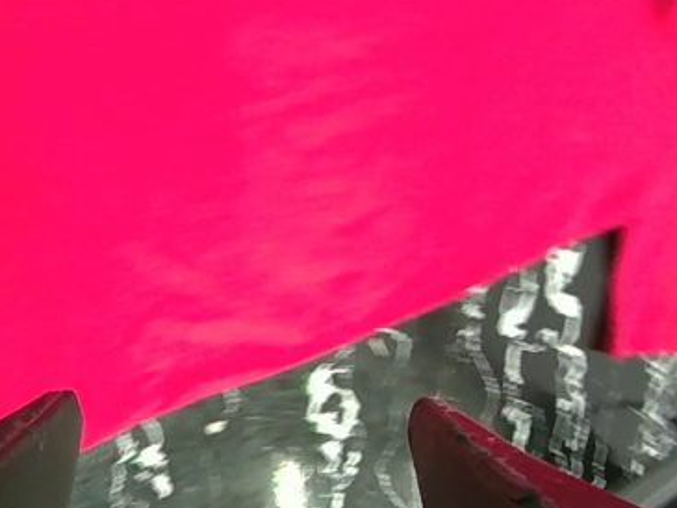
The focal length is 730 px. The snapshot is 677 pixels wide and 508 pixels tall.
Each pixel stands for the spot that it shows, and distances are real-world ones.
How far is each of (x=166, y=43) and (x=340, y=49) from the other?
0.075 m

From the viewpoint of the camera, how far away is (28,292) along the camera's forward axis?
23.3 centimetres

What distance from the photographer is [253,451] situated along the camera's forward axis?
1.033 feet

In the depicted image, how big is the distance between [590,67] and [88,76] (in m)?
0.265

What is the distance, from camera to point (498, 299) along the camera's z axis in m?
0.397

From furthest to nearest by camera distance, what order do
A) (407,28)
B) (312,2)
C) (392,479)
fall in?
1. (392,479)
2. (407,28)
3. (312,2)

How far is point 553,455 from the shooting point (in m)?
0.477

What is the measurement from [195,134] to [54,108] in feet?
0.170

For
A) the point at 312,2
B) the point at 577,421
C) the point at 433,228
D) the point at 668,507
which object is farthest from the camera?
the point at 668,507

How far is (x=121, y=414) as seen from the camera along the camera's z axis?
265 mm

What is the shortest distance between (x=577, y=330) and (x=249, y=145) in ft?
0.877

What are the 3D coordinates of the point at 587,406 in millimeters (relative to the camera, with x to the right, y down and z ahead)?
(161, 101, 485)

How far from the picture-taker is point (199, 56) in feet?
0.833

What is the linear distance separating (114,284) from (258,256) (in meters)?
0.061

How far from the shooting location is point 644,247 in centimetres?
46.9

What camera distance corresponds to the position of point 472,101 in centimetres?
34.4

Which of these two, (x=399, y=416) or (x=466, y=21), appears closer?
(x=466, y=21)

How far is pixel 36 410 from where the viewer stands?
0.121 metres

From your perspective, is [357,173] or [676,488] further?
[676,488]

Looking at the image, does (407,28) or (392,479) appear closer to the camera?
(407,28)

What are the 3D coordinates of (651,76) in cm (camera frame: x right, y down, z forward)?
(17.0, -9.6, 42.7)

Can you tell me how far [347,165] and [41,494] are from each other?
212 mm

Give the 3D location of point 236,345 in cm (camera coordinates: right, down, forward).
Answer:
(-4.2, 3.8, 29.2)
